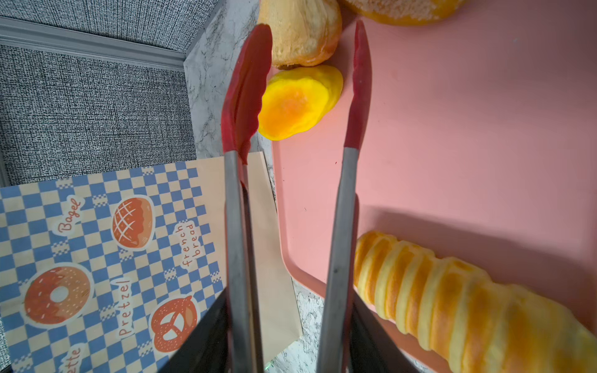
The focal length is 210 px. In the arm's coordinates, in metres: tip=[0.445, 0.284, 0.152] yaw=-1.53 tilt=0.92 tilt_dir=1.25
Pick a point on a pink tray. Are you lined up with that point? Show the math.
Pink tray: pixel (477, 181)
Going straight down, the gripper lands at: (408, 223)
Gap right in the picture ≈ 0.041 m
Gap up in the picture ≈ 0.040 m
Picture right, in the arm's axes = (cos(yaw), sin(yaw)) = (cos(-1.53), sin(-1.53)) = (0.041, -0.999)
Picture up, in the arm's axes = (-sin(yaw), cos(yaw)) = (0.999, 0.041)
Move = gap right × picture right + gap up × picture up = 0.041 × (0.041, -0.999) + 0.040 × (0.999, 0.041) = (0.042, -0.039) m
Goal = tip + move = (0.445, 0.284) + (0.042, -0.039) = (0.487, 0.245) m
Distance to move = √(0.042² + (-0.039)²) = 0.057 m
Lined up (within 0.02 m)? 0.057 ≥ 0.02, so no
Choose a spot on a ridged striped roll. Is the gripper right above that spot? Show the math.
Ridged striped roll: pixel (492, 327)
Going straight down, the gripper lands at: (408, 223)
Gap right in the picture ≈ 0.060 m
Gap up in the picture ≈ -0.027 m
Picture right, in the arm's axes = (cos(yaw), sin(yaw)) = (cos(-1.53), sin(-1.53)) = (0.041, -0.999)
Picture up, in the arm's axes = (-sin(yaw), cos(yaw)) = (0.999, 0.041)
Move = gap right × picture right + gap up × picture up = 0.060 × (0.041, -0.999) + (-0.027) × (0.999, 0.041) = (-0.025, -0.061) m
Goal = tip + move = (0.445, 0.284) + (-0.025, -0.061) = (0.420, 0.223) m
Distance to move = √((-0.025)² + (-0.061)²) = 0.066 m
Lined up (within 0.02 m)? 0.066 ≥ 0.02, so no
